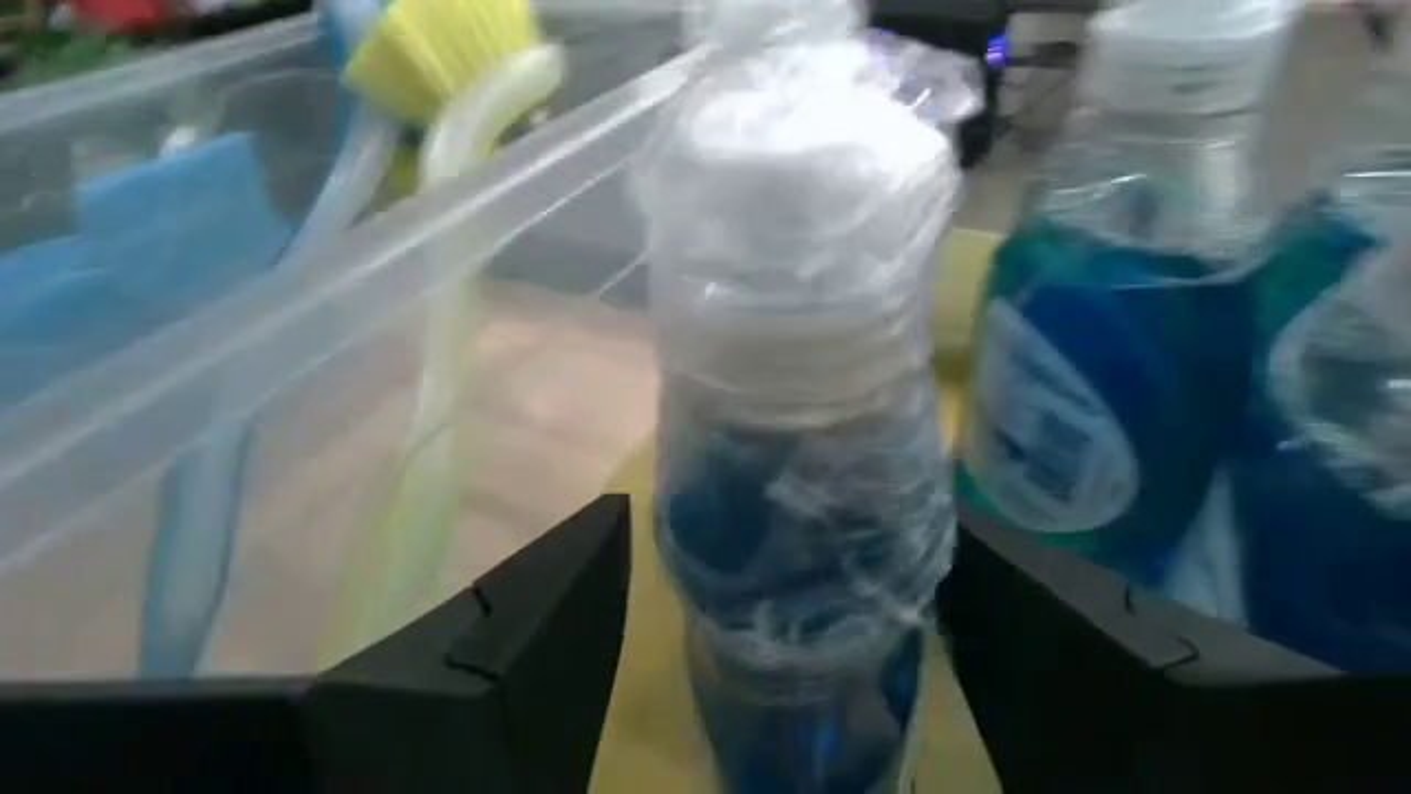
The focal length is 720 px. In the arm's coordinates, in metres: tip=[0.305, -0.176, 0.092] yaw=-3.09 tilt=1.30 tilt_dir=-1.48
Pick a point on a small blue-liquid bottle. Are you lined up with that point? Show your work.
Small blue-liquid bottle: at (808, 442)
Where the gripper would land, going straight down: below the image
Offset right in the image ≈ 0.004 m
Offset up in the image ≈ -0.017 m, ignoring height (the point only appears above the landing spot because of the viewpoint)
Image right, in the arm's axes = (cos(yaw), sin(yaw)) = (cos(-3.09), sin(-3.09)) = (-0.999, -0.052)
Image up, in the arm's axes = (-sin(yaw), cos(yaw)) = (0.052, -0.999)
Move = offset right · image right + offset up · image up = 0.004 · (-0.999, -0.052) + (-0.017) · (0.052, -0.999) = (-0.005, 0.017) m
Target = tip + move = (0.305, -0.176) + (-0.005, 0.017) = (0.300, -0.159) m
Length of the move = √((-0.005)² + 0.017²) = 0.018 m
Lined up (within 0.02 m)? 0.018 < 0.02, so yes
